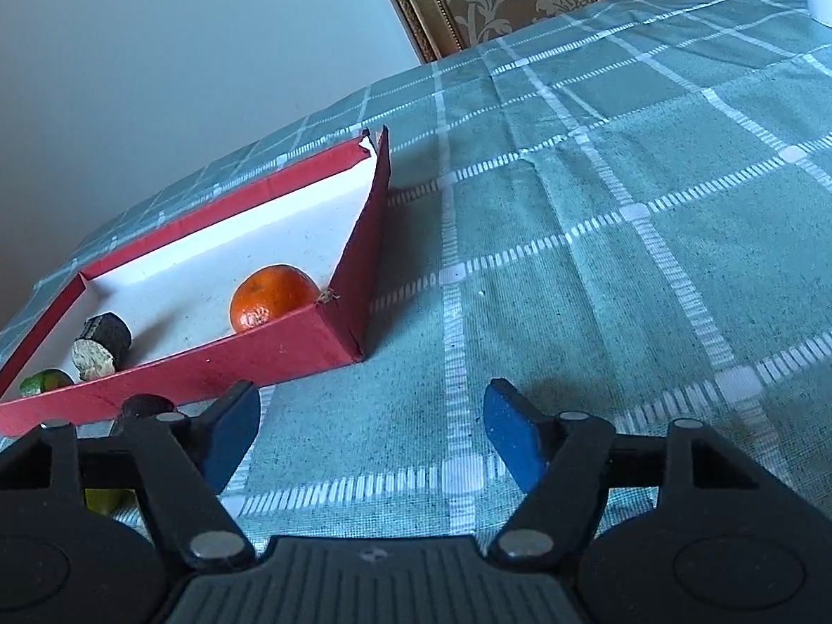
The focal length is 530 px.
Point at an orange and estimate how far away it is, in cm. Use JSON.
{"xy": [270, 292], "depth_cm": 23.9}
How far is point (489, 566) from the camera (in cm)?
5.2
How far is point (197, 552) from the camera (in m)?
0.054
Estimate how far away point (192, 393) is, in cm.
24.5
